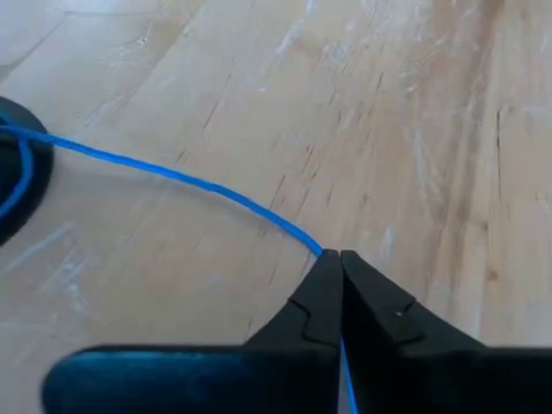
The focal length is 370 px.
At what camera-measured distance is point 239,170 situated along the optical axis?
0.197 metres

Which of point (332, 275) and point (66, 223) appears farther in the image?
point (66, 223)

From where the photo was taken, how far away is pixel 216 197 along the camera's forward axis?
0.190m

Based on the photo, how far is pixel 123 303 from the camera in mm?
164

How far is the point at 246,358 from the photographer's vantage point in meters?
0.034

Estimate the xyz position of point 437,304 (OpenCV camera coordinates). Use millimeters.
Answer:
(70, 42, 157)

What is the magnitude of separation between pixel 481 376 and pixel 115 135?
212 mm

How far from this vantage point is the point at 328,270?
0.088 metres

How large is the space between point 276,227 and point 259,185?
25 mm

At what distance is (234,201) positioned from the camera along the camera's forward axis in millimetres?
189

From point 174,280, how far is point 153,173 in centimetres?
6.0

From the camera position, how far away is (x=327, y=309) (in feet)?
0.228

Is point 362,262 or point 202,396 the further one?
point 362,262

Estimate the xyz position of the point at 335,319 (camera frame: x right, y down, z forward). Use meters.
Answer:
(0.011, 0.020, 0.067)

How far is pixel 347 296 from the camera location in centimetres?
8.0

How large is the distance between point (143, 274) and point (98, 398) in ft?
0.463

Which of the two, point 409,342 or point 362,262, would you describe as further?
point 362,262
